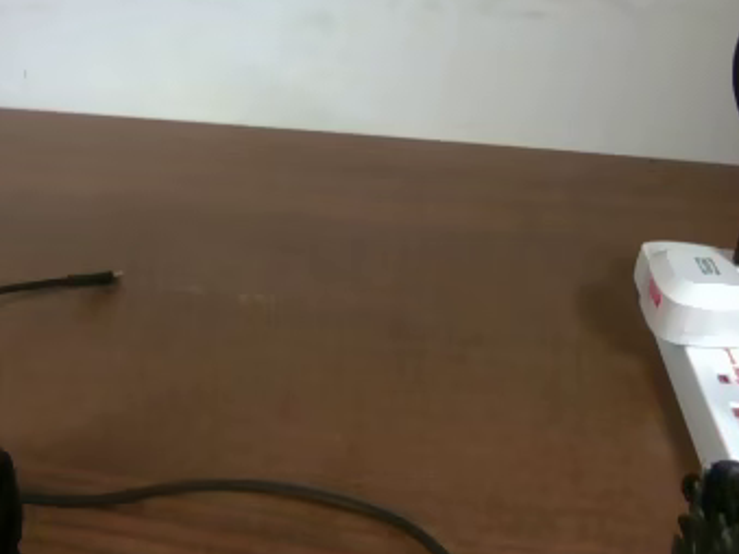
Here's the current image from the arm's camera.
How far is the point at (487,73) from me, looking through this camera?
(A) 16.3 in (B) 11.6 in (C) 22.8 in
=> C
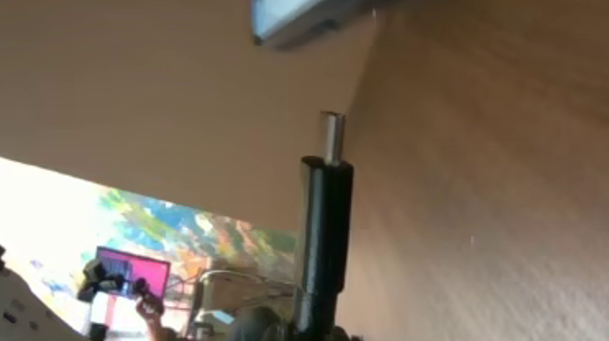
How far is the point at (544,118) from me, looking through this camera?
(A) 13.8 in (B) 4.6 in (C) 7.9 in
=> A
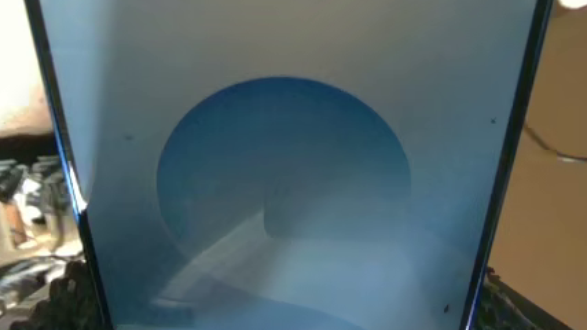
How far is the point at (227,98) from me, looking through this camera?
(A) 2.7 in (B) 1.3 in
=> A
